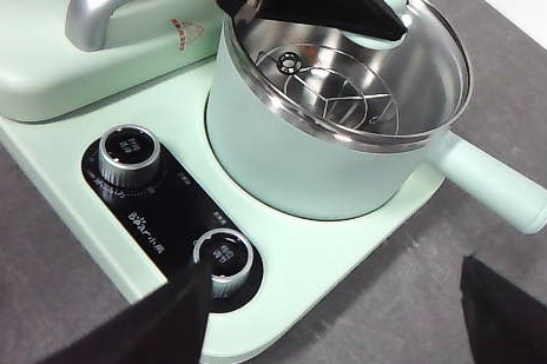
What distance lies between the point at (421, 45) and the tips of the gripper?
Around 260 millimetres.
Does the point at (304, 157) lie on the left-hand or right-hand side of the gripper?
Left.
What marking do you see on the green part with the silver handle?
It has a small reddish triangular symbol with some small print.
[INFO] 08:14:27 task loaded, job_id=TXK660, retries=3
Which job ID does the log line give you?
TXK660
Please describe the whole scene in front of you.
A mint green appliance sits on a dark grey surface, with a long-handled pot on one side and a rounded part with a silver handle on the other. A black panel with two silver-rimmed knobs runs along the front, and a wire rack is visible inside the pot. Dark gripper fingers show at the bottom of the view.
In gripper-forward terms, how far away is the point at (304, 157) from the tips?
Around 171 millimetres.
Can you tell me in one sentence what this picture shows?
It shows a pale green countertop cooking appliance with a pot sitting on it and two control knobs at the front.
